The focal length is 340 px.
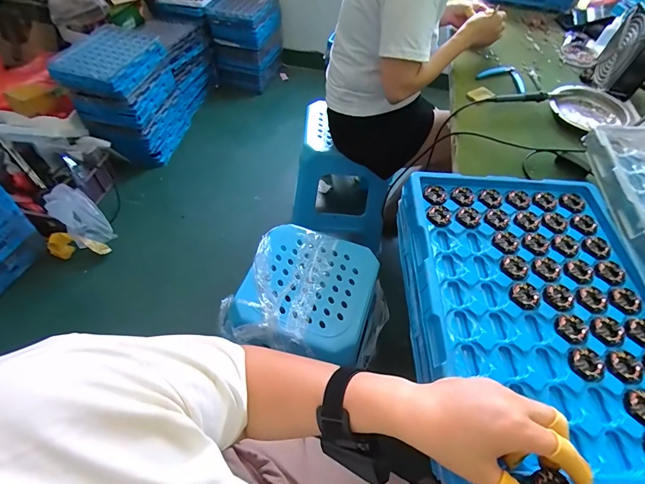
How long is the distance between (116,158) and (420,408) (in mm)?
1761

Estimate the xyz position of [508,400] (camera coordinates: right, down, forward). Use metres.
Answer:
(0.145, 0.124, 0.270)

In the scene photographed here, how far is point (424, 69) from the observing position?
0.752 meters

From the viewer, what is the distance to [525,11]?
103.2 cm

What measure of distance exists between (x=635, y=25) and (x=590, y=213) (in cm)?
56.3

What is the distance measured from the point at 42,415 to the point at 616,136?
73.4cm

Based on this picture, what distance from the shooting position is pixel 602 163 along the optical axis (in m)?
0.497

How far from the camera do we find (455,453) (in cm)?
27.1

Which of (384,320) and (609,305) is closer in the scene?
(609,305)

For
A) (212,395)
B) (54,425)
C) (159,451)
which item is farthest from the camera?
(212,395)

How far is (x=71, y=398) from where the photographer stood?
180 mm

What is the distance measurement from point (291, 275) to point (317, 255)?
0.262 feet

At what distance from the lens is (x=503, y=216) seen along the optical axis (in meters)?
0.468

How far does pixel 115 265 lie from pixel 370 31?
126.5 centimetres

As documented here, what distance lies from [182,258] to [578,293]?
1.428 meters

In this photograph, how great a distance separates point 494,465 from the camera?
26.3cm

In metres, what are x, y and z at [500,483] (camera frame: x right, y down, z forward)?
(0.136, 0.184, 0.263)

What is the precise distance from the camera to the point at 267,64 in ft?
6.662

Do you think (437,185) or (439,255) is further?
(437,185)

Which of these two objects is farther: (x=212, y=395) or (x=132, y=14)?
(x=132, y=14)

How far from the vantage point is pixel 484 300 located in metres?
0.397

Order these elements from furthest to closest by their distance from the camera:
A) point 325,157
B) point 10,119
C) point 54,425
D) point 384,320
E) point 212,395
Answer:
point 10,119
point 325,157
point 384,320
point 212,395
point 54,425

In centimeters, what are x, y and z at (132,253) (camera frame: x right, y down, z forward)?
(-77.3, 4.6, 140.0)
